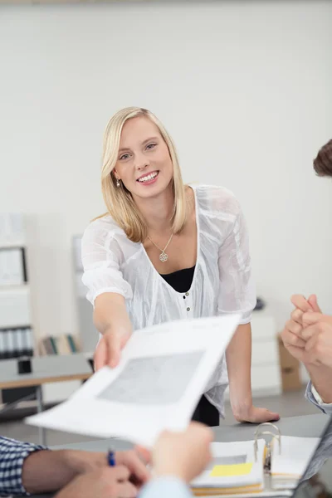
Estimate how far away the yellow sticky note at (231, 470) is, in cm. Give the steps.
Opposite edges: (210, 471), (251, 468)
Physical size ≈ 7.6 cm
Size in the image = sqrt((251 - 210)^2 + (471 - 468)^2) = 41 px
Focal length ≈ 620 px
Distance from the camera = focal length * physical size / size in the image = 620 * 7.6 / 41 = 114.9 cm
